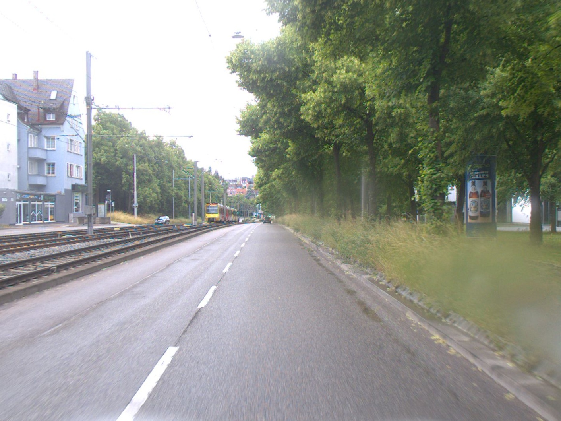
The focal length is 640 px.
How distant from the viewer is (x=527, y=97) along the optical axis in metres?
16.6

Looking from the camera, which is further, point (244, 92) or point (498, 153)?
point (498, 153)

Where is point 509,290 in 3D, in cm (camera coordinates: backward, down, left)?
(-702, 84, -250)

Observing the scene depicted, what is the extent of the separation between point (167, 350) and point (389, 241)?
7.81 m

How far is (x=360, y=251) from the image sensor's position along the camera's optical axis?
653 inches

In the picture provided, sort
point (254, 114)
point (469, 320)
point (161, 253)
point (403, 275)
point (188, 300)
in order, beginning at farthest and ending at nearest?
point (254, 114) > point (161, 253) > point (403, 275) > point (188, 300) > point (469, 320)

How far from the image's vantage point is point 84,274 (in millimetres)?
14497

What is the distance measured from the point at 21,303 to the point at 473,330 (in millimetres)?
6770

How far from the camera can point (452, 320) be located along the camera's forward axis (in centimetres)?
828

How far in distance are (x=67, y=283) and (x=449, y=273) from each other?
7.70m

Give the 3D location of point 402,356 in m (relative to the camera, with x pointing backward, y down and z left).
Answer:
(-6.73, 1.45, -1.28)

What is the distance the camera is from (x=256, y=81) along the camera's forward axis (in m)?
23.3

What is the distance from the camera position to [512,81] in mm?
16736

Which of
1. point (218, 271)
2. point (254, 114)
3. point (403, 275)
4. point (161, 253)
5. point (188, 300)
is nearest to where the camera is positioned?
point (188, 300)

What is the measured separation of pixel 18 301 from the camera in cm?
1038

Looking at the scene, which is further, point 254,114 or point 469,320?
point 254,114

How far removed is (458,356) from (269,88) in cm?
1731

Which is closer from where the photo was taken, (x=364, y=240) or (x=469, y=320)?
(x=469, y=320)

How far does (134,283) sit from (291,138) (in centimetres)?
2213

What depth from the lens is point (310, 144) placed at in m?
34.4

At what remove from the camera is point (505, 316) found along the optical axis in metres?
6.95

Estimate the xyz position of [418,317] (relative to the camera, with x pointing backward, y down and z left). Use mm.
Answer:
(-9088, 1442, -1951)

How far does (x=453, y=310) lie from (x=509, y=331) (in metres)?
2.09
